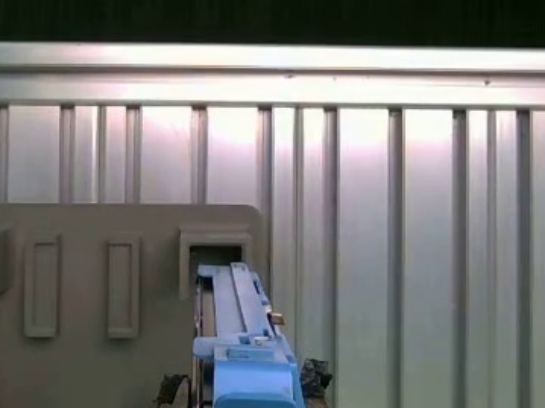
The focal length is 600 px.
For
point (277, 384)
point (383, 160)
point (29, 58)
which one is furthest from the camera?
point (383, 160)

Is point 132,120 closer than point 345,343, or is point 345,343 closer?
point 132,120

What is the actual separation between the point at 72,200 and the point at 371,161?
0.181m

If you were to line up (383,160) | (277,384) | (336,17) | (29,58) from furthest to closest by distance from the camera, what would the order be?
(336,17)
(383,160)
(29,58)
(277,384)

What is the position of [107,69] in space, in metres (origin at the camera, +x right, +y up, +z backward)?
(-0.099, 0.080, -0.345)

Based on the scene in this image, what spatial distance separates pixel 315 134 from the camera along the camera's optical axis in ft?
1.201

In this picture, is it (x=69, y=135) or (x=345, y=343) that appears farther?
(x=345, y=343)

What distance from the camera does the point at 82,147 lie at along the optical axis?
1.140ft

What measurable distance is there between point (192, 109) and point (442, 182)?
0.158 m

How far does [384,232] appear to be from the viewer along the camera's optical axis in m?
0.375

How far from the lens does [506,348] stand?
38.9 centimetres

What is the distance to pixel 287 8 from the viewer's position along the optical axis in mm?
1146

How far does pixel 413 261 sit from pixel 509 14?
0.997 meters

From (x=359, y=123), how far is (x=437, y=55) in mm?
64

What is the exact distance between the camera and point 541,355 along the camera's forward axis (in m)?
0.393

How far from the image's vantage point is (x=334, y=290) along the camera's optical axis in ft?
1.227

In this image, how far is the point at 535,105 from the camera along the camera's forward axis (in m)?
0.381

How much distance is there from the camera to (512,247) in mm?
386

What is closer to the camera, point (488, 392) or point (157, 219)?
point (157, 219)

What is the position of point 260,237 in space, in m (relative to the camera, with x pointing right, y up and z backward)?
(-0.008, -0.019, -0.357)

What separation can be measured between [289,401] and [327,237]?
0.826 feet

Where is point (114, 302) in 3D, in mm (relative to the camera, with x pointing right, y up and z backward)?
(-90, -56, -341)

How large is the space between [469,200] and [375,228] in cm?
6.0
